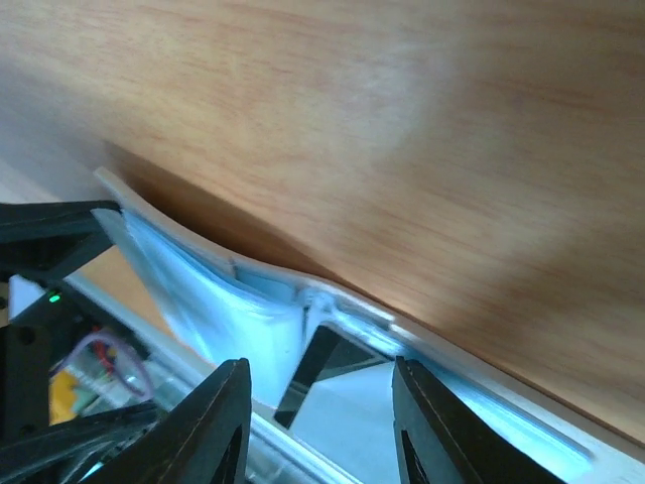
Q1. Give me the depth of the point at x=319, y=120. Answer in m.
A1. approximately 0.067 meters

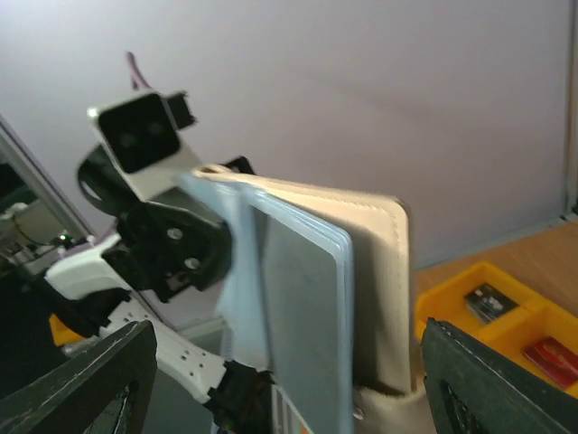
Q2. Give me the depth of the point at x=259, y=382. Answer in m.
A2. approximately 0.571 meters

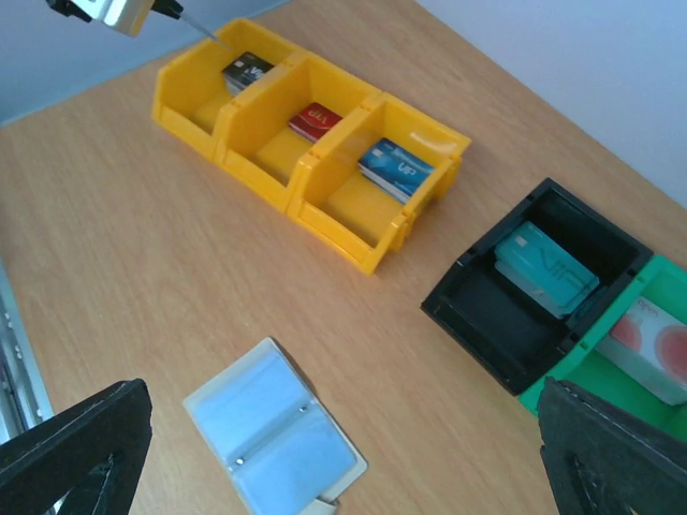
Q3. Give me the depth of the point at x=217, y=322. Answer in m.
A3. approximately 0.447 meters

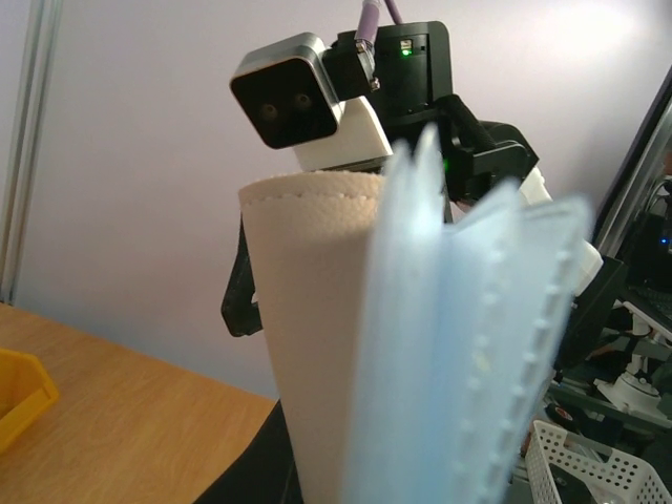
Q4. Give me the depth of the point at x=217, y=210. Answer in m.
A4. approximately 0.735 meters

